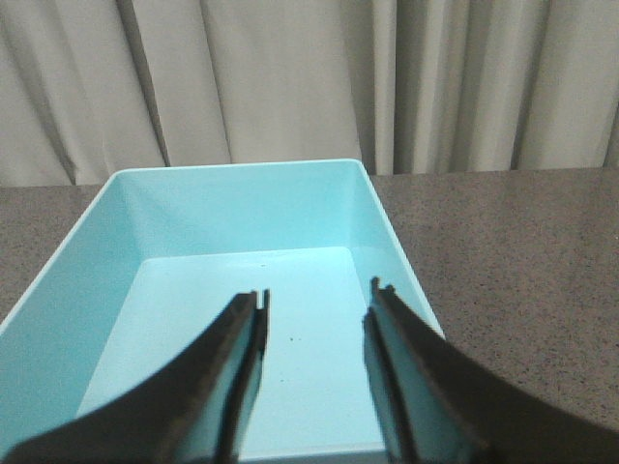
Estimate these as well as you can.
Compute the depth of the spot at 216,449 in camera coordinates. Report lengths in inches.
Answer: 3.1
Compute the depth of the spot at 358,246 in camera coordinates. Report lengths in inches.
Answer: 18.2
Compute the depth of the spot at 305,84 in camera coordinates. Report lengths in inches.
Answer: 24.8
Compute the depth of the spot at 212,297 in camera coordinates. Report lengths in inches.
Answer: 17.4
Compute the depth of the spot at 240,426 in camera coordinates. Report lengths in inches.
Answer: 3.7
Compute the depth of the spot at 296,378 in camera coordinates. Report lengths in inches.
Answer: 14.0
